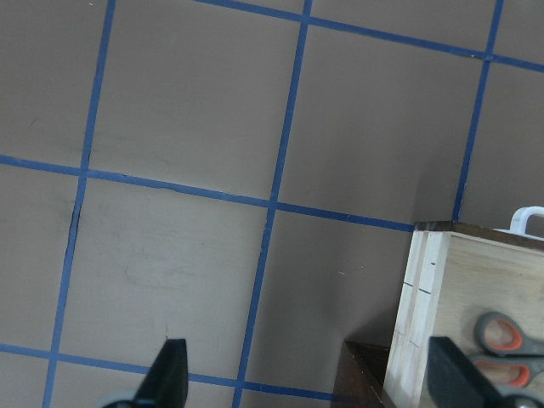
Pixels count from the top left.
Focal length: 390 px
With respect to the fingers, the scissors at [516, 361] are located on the right.
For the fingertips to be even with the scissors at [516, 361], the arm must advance 220mm.
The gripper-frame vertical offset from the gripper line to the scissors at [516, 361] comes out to 123mm down.
